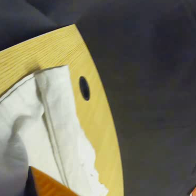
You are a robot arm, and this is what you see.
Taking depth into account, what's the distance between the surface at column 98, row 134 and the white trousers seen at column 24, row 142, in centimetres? It's about 27.6 centimetres.
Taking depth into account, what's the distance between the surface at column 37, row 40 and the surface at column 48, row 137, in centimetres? It's about 16.8 centimetres.
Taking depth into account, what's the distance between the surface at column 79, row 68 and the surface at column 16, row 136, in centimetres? It's about 26.7 centimetres.
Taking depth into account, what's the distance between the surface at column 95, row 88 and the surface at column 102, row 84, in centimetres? It's about 6.5 centimetres.
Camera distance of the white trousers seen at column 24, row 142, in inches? Approximately 5.4 inches.
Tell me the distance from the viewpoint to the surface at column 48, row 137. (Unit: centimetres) It's roughly 17.5 centimetres from the lens.
